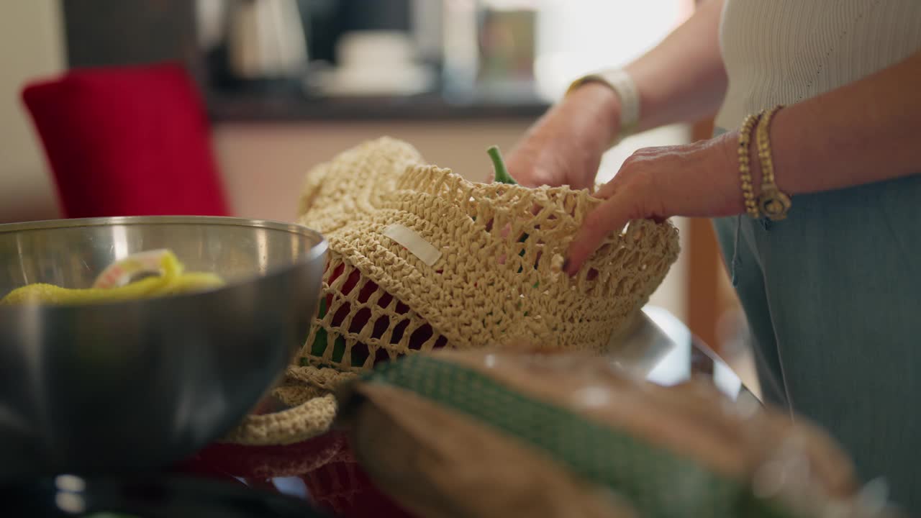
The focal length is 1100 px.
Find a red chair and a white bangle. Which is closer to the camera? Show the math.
Red chair: pixel (127, 143), depth ≈ 182.6 cm
White bangle: pixel (622, 95), depth ≈ 113.0 cm
Depths: 113.0 < 182.6
Closer: white bangle
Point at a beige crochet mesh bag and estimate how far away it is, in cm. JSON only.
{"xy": [450, 274], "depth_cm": 80.7}
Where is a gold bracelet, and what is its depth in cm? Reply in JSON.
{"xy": [768, 184], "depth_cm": 84.6}
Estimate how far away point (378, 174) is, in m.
0.958
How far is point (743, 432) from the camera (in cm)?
58.5
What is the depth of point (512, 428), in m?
0.603
